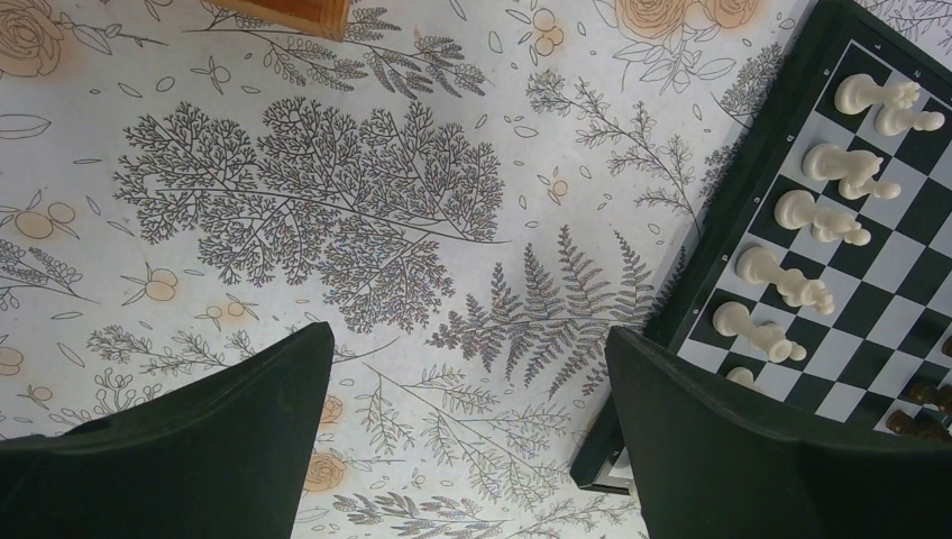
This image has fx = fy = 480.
> Should you shift left or right to be lined up with the board @ (873, 343)?
a. left b. right
b
> How far past the fingertips, in the pointing direction, is the white pawn @ (765, 336)?
a. 11 centimeters b. 5 centimeters c. 8 centimeters
b
> Determine the left-right offset of the white pawn @ (765, 336) from the fingertips.
a. left 15 centimeters b. right 15 centimeters
b
> How far off is the board @ (873, 343) from whoever took this picture?
a. 15 centimeters b. 30 centimeters
b
